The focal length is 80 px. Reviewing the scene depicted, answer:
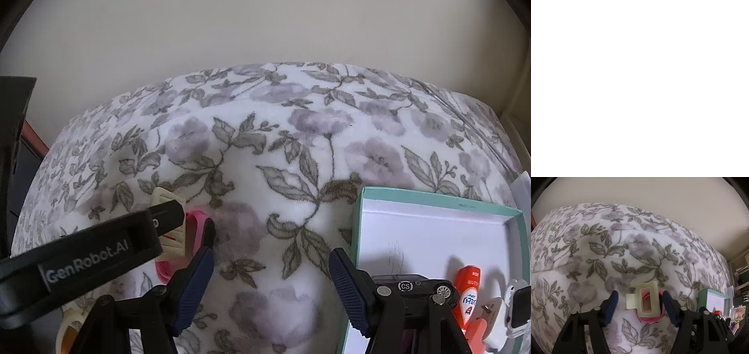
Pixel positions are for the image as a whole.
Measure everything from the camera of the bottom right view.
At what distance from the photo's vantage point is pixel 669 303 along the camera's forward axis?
0.091 metres

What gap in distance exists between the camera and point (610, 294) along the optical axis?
0.137 meters

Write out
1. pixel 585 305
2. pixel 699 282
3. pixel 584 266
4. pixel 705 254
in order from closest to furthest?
pixel 585 305, pixel 584 266, pixel 699 282, pixel 705 254

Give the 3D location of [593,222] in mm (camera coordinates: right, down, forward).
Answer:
(-136, -141, 189)

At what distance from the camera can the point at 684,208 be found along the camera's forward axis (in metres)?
0.220

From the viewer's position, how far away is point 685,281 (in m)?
0.181

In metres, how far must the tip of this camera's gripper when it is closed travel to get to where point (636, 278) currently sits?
0.035

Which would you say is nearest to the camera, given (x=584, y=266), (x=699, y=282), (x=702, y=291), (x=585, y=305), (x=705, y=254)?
(x=585, y=305)

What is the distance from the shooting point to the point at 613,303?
8.8 cm

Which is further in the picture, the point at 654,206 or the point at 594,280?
the point at 654,206

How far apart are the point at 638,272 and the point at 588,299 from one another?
108 mm

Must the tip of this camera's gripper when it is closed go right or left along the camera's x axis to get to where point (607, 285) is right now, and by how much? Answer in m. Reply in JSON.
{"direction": "left", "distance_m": 0.057}

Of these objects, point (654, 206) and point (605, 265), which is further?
point (654, 206)

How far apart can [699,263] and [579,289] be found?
32.3 cm

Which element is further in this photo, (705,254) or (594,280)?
(705,254)

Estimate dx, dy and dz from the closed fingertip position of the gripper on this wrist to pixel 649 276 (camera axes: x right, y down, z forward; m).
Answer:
(0.019, -0.023, 0.035)

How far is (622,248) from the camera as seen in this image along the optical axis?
0.569 ft

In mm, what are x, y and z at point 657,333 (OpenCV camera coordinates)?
(35, 123, 126)

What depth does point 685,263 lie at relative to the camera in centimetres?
19.9

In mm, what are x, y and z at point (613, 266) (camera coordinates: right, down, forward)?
(-51, -9, 155)

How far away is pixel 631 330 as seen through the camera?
0.121m

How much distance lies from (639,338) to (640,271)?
0.131 meters

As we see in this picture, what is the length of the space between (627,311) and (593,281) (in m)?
0.083

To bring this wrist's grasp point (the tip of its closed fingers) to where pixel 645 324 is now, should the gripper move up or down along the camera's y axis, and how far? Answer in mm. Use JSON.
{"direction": "down", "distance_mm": 63}

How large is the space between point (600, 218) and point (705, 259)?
38.3cm

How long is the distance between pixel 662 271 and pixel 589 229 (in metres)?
0.216

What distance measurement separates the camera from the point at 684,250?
21.7 cm
